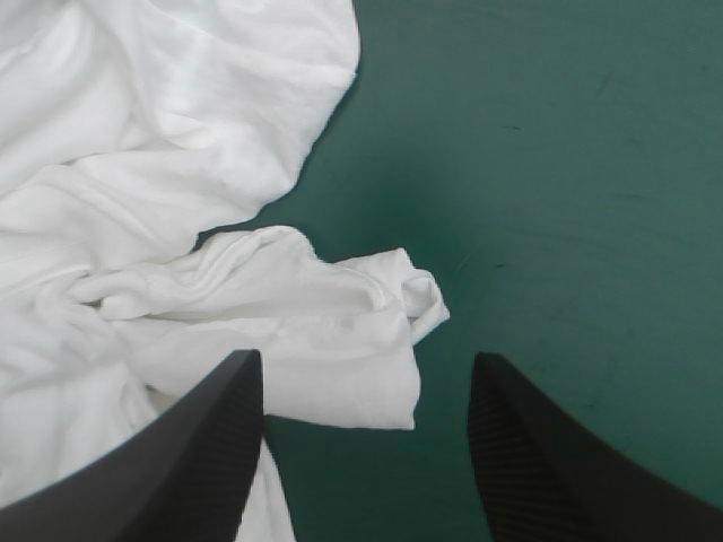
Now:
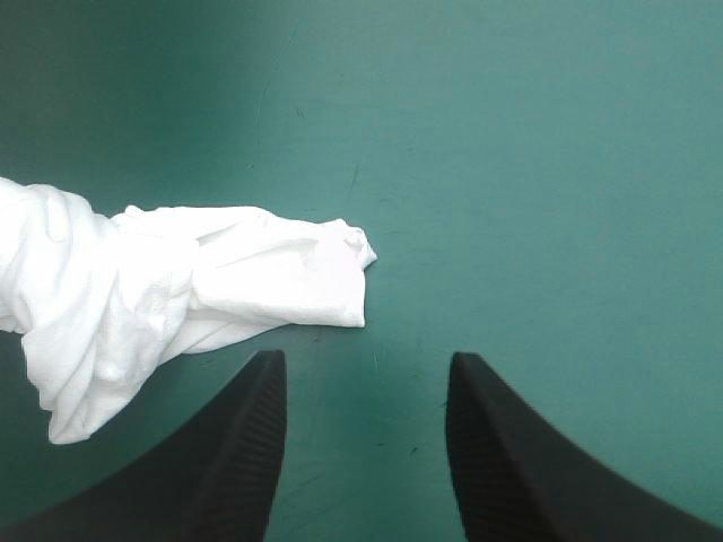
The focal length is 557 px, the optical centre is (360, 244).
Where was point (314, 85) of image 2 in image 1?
out of view
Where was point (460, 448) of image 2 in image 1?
on the gripper
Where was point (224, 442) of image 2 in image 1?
on the gripper
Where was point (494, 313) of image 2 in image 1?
out of view
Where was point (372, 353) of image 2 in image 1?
[539, 361]
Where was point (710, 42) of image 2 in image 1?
out of view
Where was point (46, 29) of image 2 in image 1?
out of view
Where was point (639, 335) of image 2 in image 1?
out of view
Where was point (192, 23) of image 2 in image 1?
out of view
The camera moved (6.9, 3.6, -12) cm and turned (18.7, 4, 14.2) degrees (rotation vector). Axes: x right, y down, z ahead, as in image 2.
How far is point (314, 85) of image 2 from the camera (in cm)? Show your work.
In image 1: out of view, so can't triangulate
Depth: about 36.3 cm
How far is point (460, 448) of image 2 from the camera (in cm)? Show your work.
In image 1: it moves with the camera, so can't triangulate
Depth: about 10.8 cm
